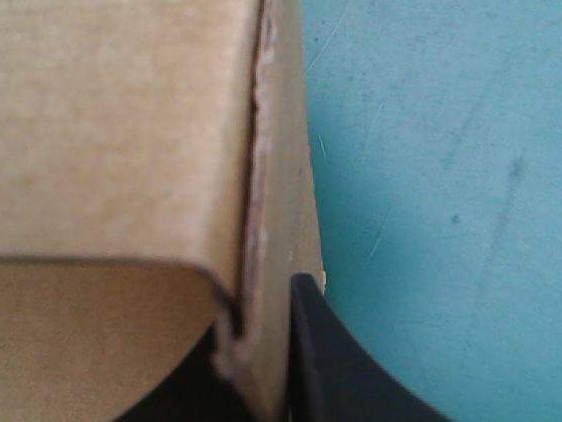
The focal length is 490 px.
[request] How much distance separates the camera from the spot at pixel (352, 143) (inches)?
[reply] Roughly 9.9 in.
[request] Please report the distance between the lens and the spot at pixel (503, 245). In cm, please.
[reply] It's about 24.2 cm away.
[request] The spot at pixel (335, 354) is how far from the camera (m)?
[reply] 0.085 m from the camera.
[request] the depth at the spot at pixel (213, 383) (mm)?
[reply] Depth: 76 mm.
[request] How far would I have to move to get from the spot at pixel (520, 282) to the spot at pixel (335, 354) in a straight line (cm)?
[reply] They're about 18.8 cm apart.
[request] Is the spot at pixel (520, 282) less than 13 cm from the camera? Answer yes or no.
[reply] no
